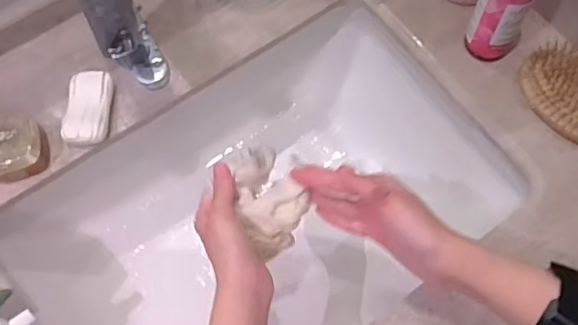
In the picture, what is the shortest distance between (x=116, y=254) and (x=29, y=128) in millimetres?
201

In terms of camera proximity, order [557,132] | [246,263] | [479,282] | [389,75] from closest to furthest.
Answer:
[479,282] → [246,263] → [557,132] → [389,75]

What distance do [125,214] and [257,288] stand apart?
0.331m

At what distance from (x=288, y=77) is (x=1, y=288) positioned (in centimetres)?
42.9

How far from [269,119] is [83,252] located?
0.292 metres

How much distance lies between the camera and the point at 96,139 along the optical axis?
59.5cm

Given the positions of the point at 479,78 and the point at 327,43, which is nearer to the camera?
the point at 479,78

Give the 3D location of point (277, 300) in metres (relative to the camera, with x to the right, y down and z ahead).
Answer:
(-0.013, 0.166, 0.681)

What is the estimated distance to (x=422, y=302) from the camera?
1.698ft

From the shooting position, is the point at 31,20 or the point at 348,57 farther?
the point at 348,57

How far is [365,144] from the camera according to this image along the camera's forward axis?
0.736 m

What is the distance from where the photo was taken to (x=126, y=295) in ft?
2.338

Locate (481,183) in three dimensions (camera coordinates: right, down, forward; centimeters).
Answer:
(23.4, 2.5, 66.9)

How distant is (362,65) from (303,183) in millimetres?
303

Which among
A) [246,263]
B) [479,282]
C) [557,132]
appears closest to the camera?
[479,282]

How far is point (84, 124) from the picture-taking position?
1.949 feet

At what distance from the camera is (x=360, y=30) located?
2.395 feet

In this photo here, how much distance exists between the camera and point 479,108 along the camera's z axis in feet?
1.898

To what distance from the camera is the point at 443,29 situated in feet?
2.077

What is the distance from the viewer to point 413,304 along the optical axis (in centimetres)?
51.5

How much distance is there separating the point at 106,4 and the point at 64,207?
0.271 m

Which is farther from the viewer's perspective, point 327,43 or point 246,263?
point 327,43

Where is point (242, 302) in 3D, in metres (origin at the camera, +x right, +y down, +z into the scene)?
(-0.034, 0.105, 0.424)
